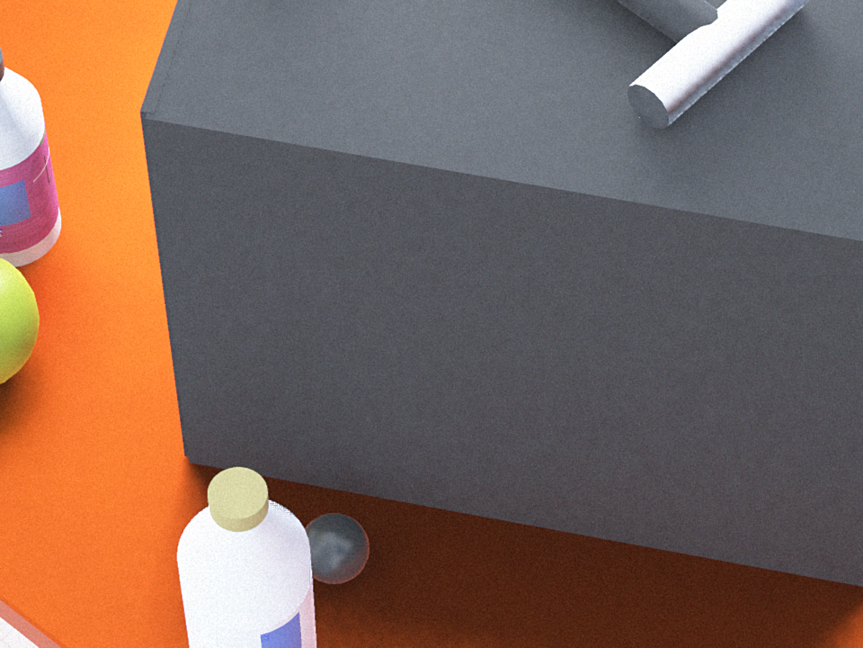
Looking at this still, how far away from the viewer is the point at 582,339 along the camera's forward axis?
1503 millimetres

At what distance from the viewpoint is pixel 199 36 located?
4.767 feet

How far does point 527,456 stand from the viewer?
160.9 centimetres

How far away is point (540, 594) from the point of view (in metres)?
1.645

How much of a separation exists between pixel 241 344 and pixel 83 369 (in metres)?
0.186

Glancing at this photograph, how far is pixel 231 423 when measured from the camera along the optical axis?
1.647 m

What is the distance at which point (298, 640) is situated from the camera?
1.531m

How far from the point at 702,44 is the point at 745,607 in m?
0.374

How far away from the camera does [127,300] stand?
175.7 centimetres

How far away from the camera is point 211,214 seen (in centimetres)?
148.0

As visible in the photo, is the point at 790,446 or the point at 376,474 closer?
the point at 790,446

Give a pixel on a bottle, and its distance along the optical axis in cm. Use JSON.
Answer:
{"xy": [246, 570], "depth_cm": 146.7}

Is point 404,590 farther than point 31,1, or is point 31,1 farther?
point 31,1

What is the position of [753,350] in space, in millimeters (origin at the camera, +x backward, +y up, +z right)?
(-1478, -14, 164)

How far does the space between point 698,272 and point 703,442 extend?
15.5 centimetres

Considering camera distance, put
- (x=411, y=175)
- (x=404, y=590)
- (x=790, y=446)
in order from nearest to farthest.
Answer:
(x=411, y=175), (x=790, y=446), (x=404, y=590)

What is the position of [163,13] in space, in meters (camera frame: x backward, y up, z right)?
(-1.883, 0.201, -0.174)

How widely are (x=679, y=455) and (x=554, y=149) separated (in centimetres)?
23.7
